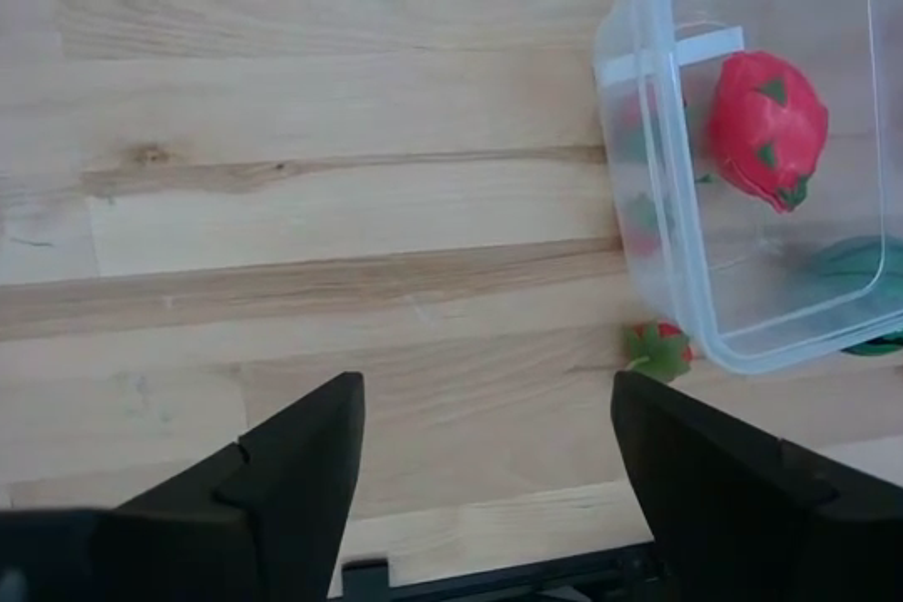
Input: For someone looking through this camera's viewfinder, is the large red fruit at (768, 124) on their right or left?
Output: right
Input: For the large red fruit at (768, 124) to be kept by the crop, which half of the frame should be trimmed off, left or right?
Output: left
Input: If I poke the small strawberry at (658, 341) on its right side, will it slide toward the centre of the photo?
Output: yes
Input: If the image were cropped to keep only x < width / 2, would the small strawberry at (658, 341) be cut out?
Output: yes
